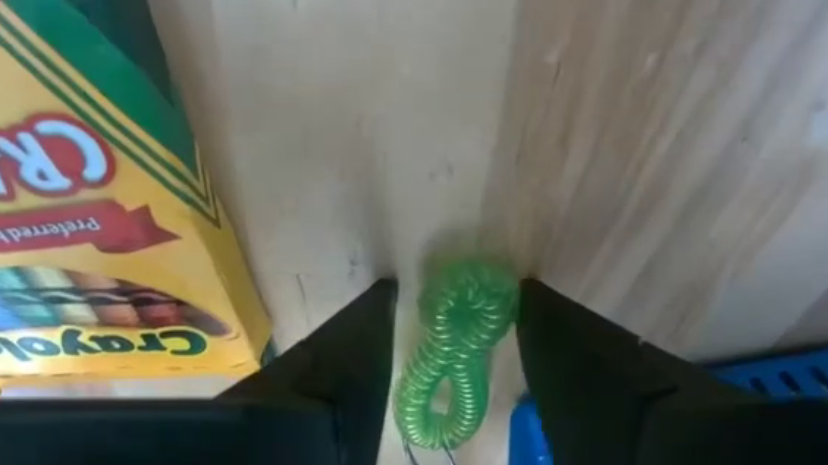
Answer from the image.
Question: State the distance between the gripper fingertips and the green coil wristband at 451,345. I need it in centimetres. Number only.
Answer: 1.2

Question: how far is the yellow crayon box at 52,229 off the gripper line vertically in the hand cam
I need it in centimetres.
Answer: up by 2.6

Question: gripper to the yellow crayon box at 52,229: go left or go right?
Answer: left

